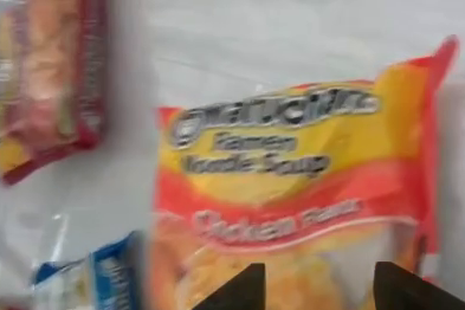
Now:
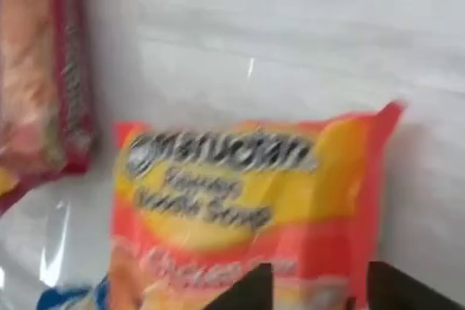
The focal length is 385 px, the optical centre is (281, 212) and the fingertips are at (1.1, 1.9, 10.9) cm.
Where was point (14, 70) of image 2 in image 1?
[40, 52]
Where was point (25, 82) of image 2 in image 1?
[48, 63]
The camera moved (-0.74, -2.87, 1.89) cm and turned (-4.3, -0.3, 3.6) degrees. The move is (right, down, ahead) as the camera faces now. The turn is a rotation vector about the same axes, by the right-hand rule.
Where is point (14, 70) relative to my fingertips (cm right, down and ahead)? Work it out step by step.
Match in image 1: (40, 52)
Lens distortion: small
Corrected for the turn = (40, 52) rotated by (4.3, 0.3, -3.6) degrees = (24, 34)
Disparity in y = 34 - 70 = -36 px
Pixels from centre = 34 - 212 = -178 px
Depth = (focal length * move down - pixels from centre * move ahead) / disparity = (385 * (-2.87) - (-178) * 1.89) / (-36) = (-1104.95 - (-336.42)) / (-36) = -768.53 / (-36) = 21.3 cm
Right of the camera: about -15.0 cm
Down from the camera: about -7.9 cm
Offset = (right, down, depth) - fingertips = (-15.0, -7.9, 21.3) - (1.1, 1.9, 10.9) = (-16.1, -9.8, 10.4) cm
Between the fingers? no
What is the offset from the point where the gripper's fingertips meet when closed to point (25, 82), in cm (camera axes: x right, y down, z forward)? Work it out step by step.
Match in image 1: (48, 63)
Lens distortion: small
Corrected for the turn = (48, 63) rotated by (4.3, 0.3, -3.6) degrees = (33, 45)
Disparity in y = 45 - 82 = -37 px
Pixels from centre = 45 - 212 = -167 px
Depth = (focal length * move down - pixels from centre * move ahead) / disparity = (385 * (-2.87) - (-167) * 1.89) / (-37) = (-1104.95 - (-315.63)) / (-37) = -789.32 / (-37) = 21.3 cm
Right of the camera: about -14.4 cm
Down from the camera: about -7.3 cm
Offset = (right, down, depth) - fingertips = (-14.4, -7.3, 21.3) - (1.1, 1.9, 10.9) = (-15.5, -9.2, 10.4) cm
Between the fingers? no
